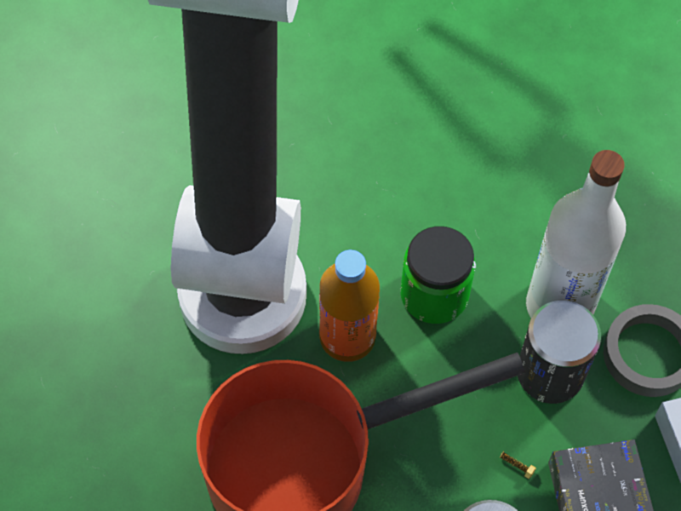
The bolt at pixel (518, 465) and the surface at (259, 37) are 2 feet apart.
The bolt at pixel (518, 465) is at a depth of 5 feet.
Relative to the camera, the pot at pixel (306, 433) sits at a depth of 5 feet.
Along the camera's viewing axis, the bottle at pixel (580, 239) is 5 feet out.
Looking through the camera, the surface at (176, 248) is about 5 feet away.
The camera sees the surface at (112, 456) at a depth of 5 feet.
